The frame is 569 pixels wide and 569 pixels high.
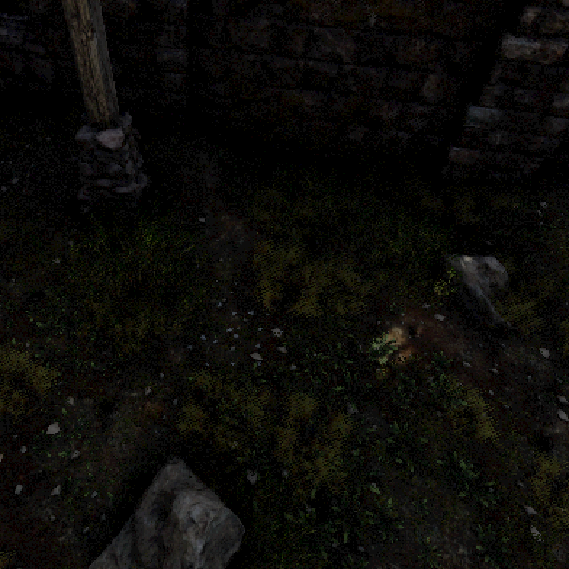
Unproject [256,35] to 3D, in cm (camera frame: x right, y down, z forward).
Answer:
(-40, -342, 596)

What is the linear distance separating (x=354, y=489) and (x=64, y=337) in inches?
128

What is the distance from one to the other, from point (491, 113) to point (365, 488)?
16.5ft

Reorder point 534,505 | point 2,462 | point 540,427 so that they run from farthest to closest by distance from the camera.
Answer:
point 540,427 > point 534,505 > point 2,462

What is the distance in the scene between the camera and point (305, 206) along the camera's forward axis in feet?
21.6

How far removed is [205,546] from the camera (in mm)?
3731

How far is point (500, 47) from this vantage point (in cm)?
587

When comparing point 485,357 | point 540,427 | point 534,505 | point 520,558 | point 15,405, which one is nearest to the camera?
point 15,405

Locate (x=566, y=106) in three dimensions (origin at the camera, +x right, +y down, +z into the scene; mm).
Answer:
(3637, -2393, 6459)

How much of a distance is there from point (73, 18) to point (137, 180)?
2072 mm

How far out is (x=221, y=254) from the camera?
18.7ft

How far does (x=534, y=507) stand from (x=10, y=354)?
5.28 m

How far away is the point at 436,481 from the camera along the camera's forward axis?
493 centimetres

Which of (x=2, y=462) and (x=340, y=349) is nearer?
(x=2, y=462)

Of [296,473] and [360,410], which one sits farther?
[360,410]

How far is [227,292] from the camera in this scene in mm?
5473

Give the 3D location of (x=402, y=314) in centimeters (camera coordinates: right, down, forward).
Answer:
(141, 31, 620)

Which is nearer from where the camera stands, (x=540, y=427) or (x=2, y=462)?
(x=2, y=462)

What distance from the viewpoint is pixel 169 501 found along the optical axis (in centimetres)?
397

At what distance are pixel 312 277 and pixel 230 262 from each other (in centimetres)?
101

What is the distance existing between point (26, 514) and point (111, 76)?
4.21 m

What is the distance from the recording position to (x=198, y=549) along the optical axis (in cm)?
369

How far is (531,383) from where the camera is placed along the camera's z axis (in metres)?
6.03
